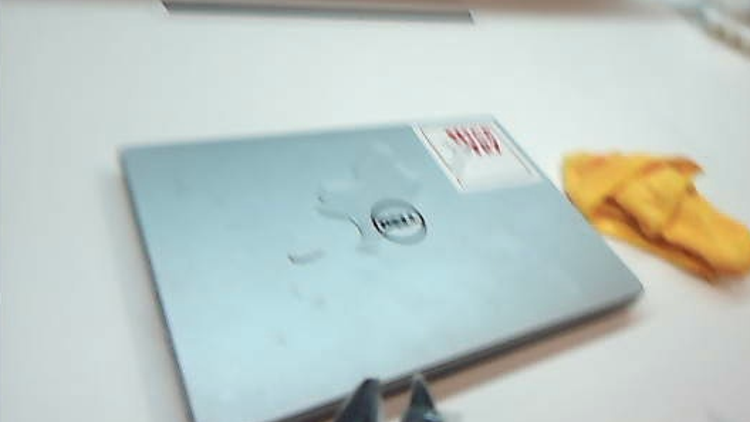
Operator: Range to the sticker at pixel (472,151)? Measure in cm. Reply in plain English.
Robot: Along the camera's viewing axis, the sticker at pixel (472,151) is 56.7 centimeters out.
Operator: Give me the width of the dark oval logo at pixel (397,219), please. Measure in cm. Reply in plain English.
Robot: Width-wise, the dark oval logo at pixel (397,219) comes in at 3.9 centimeters.
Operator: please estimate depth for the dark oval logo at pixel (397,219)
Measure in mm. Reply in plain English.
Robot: The distance from the camera to the dark oval logo at pixel (397,219) is 466 millimeters.
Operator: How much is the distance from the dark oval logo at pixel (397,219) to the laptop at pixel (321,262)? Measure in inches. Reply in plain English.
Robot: distance from the dark oval logo at pixel (397,219) to the laptop at pixel (321,262) is roughly 2.8 inches
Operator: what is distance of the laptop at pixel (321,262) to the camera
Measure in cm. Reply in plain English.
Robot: The z-distance from the camera to the laptop at pixel (321,262) is 41.4 centimeters.
